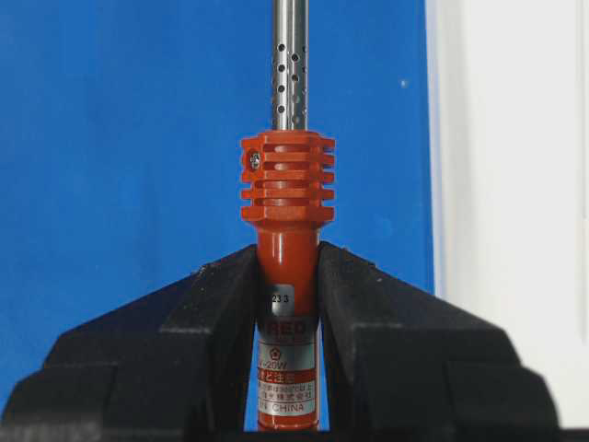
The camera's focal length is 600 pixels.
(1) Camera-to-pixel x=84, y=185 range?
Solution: 29.4 cm.
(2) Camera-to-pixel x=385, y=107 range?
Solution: 31.6 cm.
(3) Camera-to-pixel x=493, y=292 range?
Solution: 33.0 cm.
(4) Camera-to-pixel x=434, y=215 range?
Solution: 32.3 cm.
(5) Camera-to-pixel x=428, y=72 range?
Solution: 31.9 cm.
